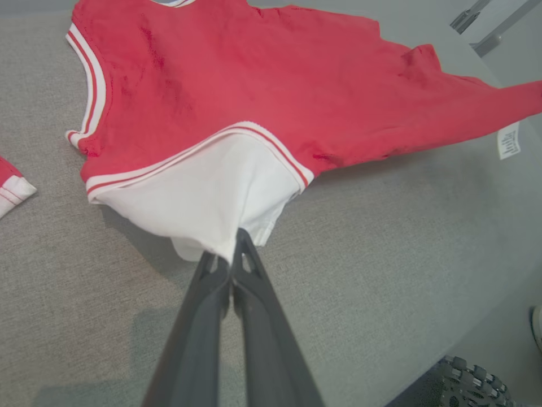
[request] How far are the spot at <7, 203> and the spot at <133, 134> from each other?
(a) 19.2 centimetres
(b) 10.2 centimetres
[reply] (b)
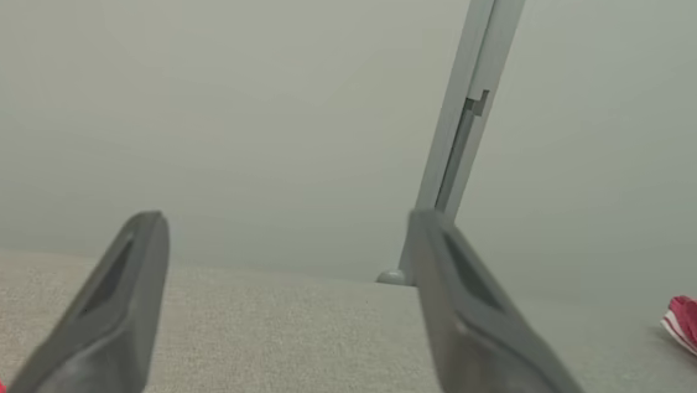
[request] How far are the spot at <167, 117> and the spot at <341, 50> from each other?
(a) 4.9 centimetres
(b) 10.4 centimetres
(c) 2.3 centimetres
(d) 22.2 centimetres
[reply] (d)
